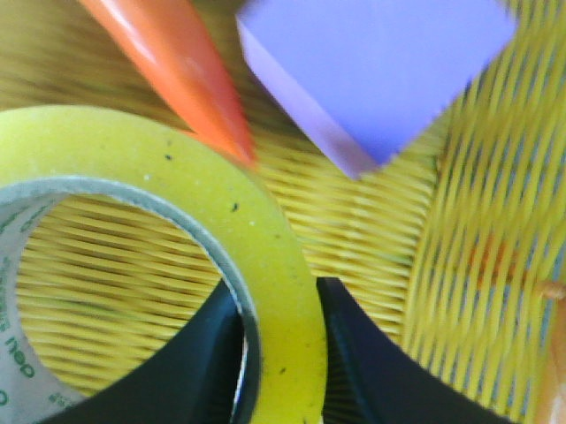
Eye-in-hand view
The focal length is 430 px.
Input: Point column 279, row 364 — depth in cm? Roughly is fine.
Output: Around 9 centimeters
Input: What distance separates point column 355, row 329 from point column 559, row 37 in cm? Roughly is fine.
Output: Around 15 centimeters
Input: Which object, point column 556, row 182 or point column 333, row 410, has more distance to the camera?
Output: Point column 556, row 182
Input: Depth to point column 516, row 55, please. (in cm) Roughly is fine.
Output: Around 18 centimeters
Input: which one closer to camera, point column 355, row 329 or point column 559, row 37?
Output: Point column 355, row 329
